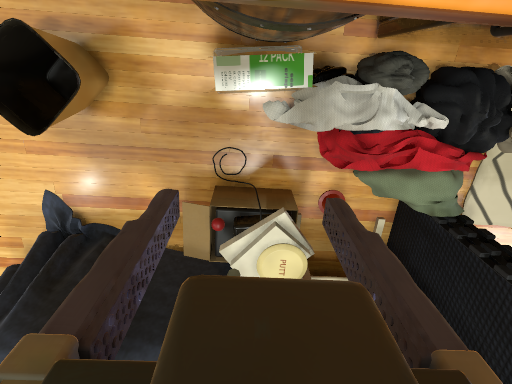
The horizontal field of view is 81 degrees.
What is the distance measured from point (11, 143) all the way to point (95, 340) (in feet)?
4.84

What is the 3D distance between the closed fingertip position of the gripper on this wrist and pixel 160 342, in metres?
0.91

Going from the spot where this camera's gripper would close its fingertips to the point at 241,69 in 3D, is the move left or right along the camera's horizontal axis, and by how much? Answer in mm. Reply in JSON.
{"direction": "left", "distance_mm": 31}

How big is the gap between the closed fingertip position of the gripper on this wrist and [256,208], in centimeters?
94.2

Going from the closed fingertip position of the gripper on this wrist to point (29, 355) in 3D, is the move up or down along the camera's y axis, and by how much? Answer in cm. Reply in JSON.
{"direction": "down", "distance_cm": 2.7}

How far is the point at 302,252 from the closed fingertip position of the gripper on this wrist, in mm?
863

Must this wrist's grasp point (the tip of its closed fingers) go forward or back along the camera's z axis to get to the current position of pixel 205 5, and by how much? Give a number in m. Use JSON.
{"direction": "forward", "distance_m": 0.373}

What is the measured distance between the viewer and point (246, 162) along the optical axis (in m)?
1.25

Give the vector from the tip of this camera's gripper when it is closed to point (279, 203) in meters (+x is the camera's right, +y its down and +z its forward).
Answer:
(0.093, 0.036, 0.988)

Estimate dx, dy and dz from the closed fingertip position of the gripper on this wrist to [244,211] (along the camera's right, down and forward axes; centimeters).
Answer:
(-4.1, 6.5, 95.2)

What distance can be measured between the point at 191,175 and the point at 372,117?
734 millimetres

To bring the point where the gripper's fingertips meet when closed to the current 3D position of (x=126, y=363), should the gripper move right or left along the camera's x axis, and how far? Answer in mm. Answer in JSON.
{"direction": "left", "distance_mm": 23}

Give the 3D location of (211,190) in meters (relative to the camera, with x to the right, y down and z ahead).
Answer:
(-0.192, -0.006, 1.292)

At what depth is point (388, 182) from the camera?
111.2 centimetres

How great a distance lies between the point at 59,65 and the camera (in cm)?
108.4

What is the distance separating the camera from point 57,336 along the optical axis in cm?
7.0

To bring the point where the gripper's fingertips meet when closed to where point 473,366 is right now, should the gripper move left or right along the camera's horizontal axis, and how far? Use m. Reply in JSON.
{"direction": "right", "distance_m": 0.054}

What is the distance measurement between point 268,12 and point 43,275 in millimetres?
1168

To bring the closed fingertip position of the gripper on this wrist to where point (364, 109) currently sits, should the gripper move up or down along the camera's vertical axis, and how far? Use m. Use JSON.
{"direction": "up", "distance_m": 0.288}

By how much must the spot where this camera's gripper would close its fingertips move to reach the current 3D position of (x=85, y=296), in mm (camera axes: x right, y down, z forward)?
(-47, 21, -83)
